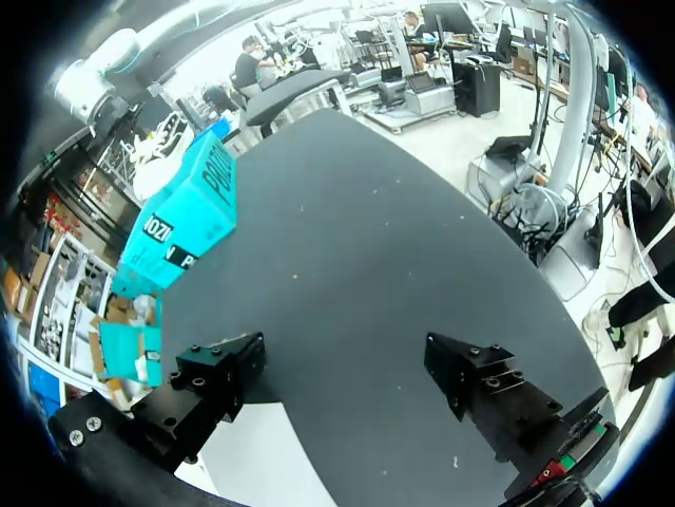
point (366, 409) depth value:
19.9 cm
point (445, 303) depth value:
22.9 cm
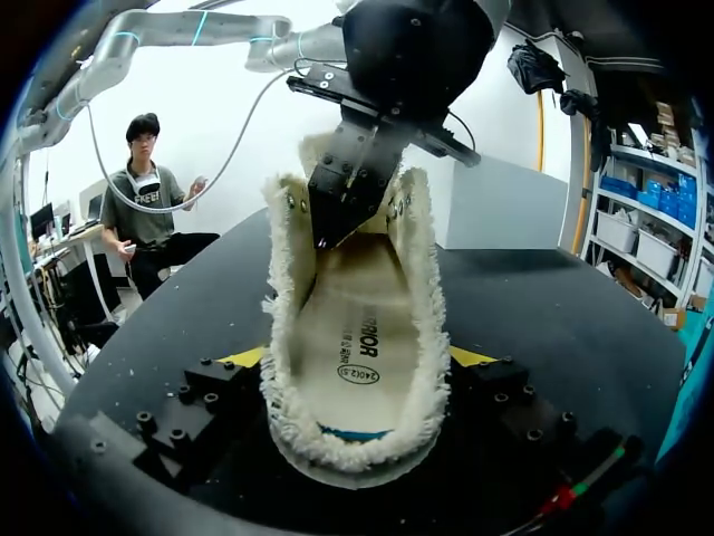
point (364, 374) depth value:
9.1 cm
point (469, 112) depth value:
123.0 cm
